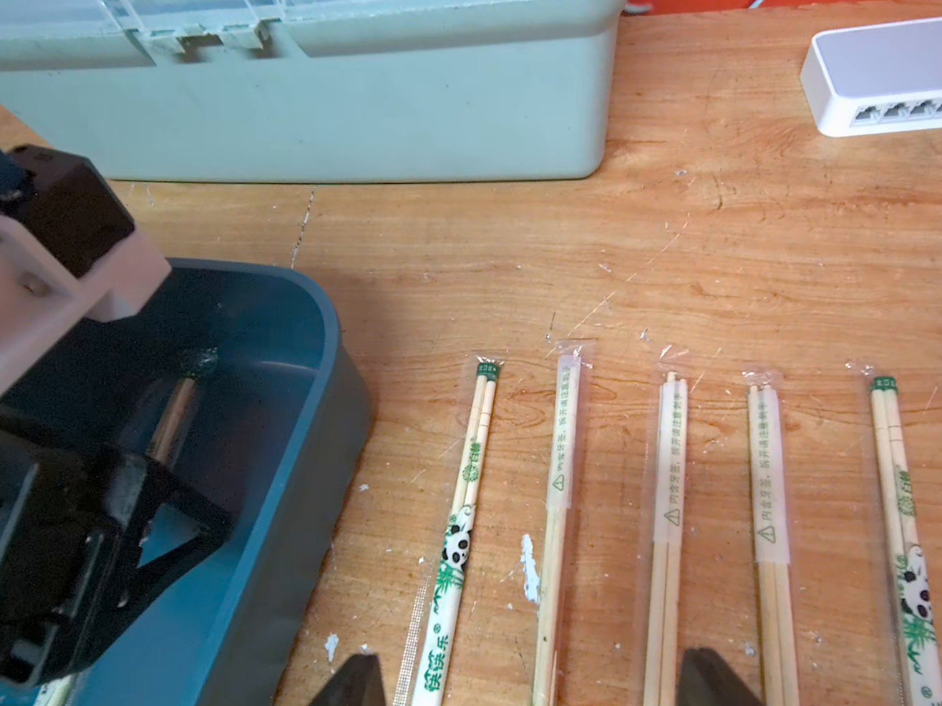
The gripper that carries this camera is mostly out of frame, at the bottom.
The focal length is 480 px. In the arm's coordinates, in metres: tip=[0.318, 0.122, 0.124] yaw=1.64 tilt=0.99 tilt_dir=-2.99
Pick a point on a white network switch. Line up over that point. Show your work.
White network switch: pixel (913, 74)
Where the gripper would land: (568, 688)
Error right in the picture ≈ 0.217 m
Error up in the picture ≈ 0.301 m
Picture right, in the arm's axes = (cos(yaw), sin(yaw)) = (cos(1.64), sin(1.64)) = (-0.069, 0.998)
Picture up, in the arm's axes = (-sin(yaw), cos(yaw)) = (-0.998, -0.069)
Move = error right × picture right + error up × picture up = 0.217 × (-0.069, 0.998) + 0.301 × (-0.998, -0.069) = (-0.315, 0.196) m
Goal = tip + move = (0.318, 0.122) + (-0.315, 0.196) = (0.003, 0.318) m
Length of the move = √((-0.315)² + 0.196²) = 0.371 m
Lined up before the move (within 0.02 m)? 0.371 ≥ 0.02, so no
